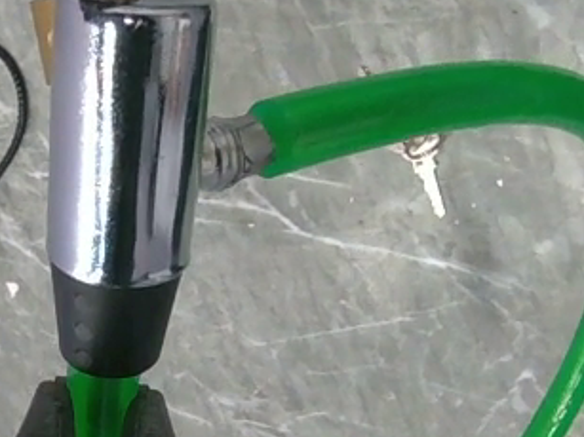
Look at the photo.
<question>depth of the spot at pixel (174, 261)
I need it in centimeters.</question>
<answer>11.9 centimeters.</answer>
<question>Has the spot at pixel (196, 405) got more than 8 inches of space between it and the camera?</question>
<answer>Yep.</answer>
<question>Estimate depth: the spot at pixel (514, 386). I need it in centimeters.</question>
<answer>41.1 centimeters.</answer>
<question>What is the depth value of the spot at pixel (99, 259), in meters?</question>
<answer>0.114 meters.</answer>
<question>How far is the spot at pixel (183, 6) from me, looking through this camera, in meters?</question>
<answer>0.104 meters.</answer>
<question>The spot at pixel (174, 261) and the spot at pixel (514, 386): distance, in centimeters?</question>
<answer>32.6 centimeters.</answer>
